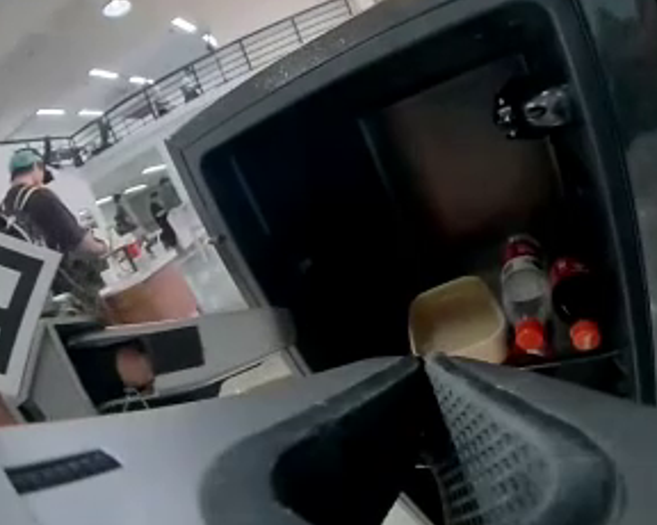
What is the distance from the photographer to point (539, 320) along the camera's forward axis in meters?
0.371

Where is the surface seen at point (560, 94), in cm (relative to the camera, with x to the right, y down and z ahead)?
(16.1, -11.5, 18.9)

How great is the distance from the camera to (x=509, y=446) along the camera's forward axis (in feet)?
0.246

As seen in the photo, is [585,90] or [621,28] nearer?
[621,28]

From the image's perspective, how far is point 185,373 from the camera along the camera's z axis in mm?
176

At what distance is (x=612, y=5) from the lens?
0.096 m

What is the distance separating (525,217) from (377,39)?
0.426 m

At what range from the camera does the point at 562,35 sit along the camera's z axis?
142 millimetres

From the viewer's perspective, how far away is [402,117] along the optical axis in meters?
0.532

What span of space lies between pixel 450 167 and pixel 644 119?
428mm

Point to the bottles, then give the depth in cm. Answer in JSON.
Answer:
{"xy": [534, 295], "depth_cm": 41.2}

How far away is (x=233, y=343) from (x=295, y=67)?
201mm

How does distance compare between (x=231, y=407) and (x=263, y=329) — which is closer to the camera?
(x=231, y=407)

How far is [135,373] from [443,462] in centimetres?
13.7

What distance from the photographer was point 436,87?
0.475 m

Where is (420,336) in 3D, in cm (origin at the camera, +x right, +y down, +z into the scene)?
(12.3, 10.5, 47.4)

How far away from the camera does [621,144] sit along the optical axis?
13.5 centimetres
